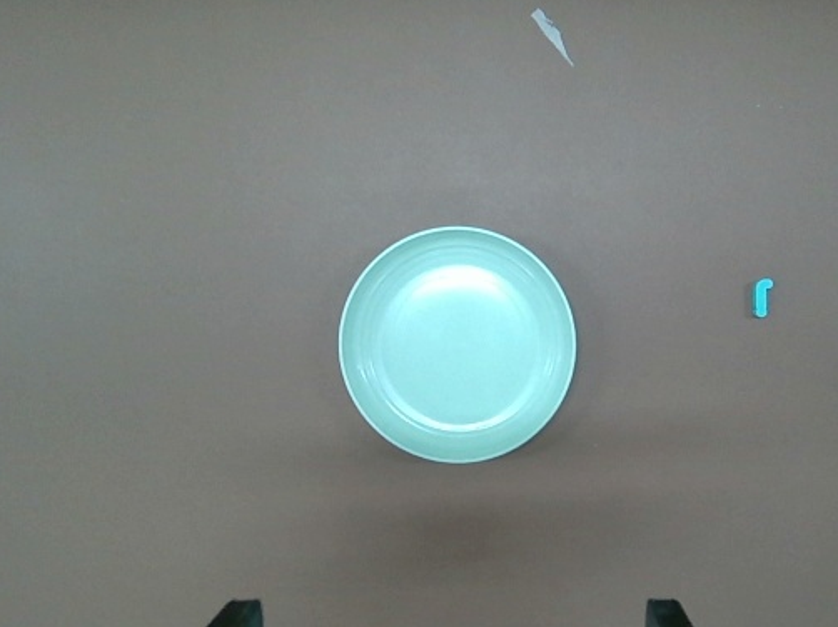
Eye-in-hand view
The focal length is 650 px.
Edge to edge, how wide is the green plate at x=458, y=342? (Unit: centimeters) About 19.8 cm.
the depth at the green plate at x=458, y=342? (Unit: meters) I'd estimate 0.556 m.
